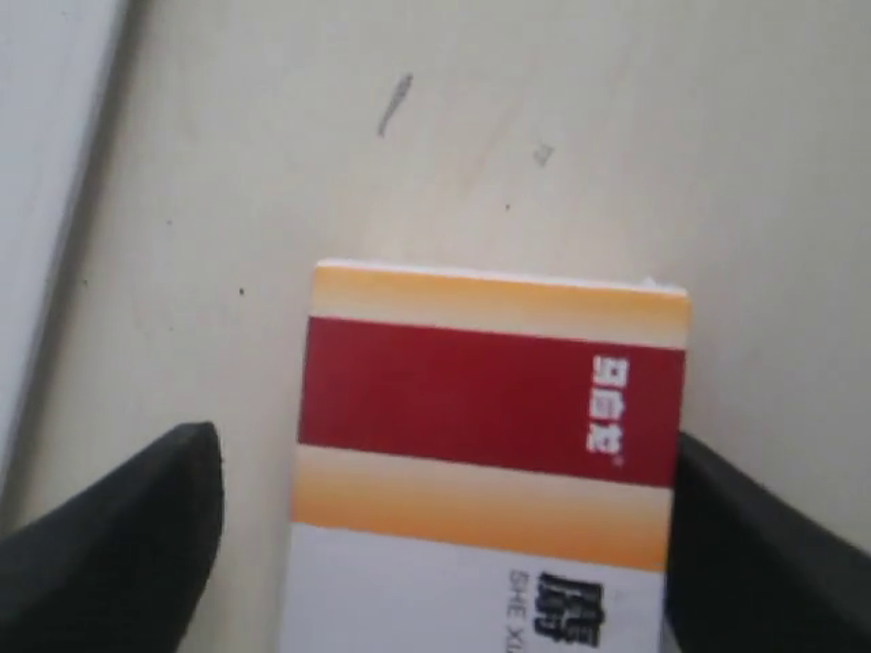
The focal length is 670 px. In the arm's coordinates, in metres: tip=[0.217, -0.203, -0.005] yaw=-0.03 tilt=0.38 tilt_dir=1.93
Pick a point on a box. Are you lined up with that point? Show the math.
Box: at (490, 450)
Going straight down, the gripper lands at: (442, 474)
Gap right in the picture ≈ 0.011 m
Gap up in the picture ≈ 0.010 m
Picture right, in the arm's axes = (cos(yaw), sin(yaw)) = (cos(-0.03), sin(-0.03)) = (1.000, -0.030)
Picture up, in the arm's axes = (-sin(yaw), cos(yaw)) = (0.030, 1.000)
Move = gap right × picture right + gap up × picture up = 0.011 × (1.000, -0.030) + 0.010 × (0.030, 1.000) = (0.011, 0.010) m
Goal = tip + move = (0.217, -0.203) + (0.011, 0.010) = (0.228, -0.193) m
Length of the move = √(0.011² + 0.010²) = 0.015 m
Lined up (within 0.02 m)? 0.015 < 0.02, so yes
